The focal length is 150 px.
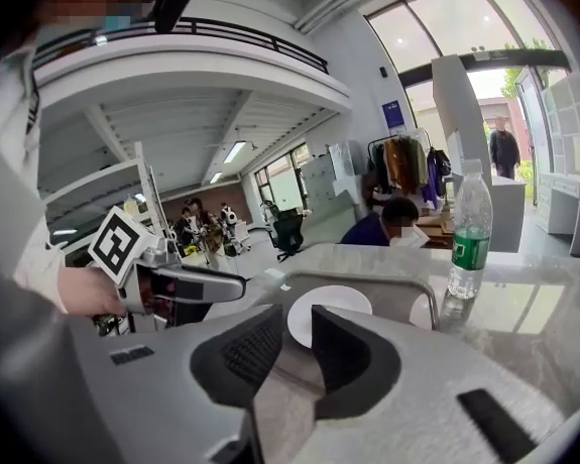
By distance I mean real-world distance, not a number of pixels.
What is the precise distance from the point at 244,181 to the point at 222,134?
2454mm

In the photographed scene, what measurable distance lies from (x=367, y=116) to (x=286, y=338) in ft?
11.182

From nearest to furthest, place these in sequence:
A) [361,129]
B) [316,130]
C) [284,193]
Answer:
[361,129], [316,130], [284,193]

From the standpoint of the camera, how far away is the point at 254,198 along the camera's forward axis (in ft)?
16.347

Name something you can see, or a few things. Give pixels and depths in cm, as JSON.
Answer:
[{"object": "plate", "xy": [330, 301], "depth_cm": 29.8}]

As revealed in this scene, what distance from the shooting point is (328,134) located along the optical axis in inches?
117.67

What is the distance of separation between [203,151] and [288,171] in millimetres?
2482

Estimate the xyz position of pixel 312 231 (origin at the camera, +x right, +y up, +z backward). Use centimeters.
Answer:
(50.2, 1.2, -339.8)

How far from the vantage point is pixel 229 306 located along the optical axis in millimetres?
377

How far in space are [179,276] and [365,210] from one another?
9.448 ft

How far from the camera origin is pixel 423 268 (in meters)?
0.282

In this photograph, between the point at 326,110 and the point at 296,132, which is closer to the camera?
the point at 326,110

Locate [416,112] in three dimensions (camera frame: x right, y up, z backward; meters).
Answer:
(2.253, 2.157, -1.773)

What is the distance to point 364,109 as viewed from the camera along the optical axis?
2198 mm

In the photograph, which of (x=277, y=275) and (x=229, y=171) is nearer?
(x=277, y=275)

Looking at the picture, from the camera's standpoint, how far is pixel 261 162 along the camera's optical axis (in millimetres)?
4683

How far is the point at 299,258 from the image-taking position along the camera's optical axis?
0.554m

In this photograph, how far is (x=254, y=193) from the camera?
4.959 metres
